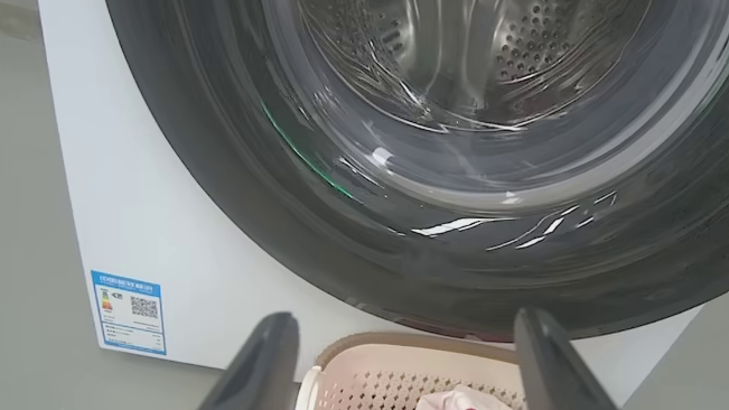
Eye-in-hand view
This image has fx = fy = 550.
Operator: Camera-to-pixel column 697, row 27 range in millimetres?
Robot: Around 352 mm
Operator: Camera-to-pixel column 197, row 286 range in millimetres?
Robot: Around 547 mm
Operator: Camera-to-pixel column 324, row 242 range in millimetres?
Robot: Around 463 mm
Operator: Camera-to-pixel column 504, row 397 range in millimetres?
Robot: Around 545 mm
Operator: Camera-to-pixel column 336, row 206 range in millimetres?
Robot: Around 448 mm
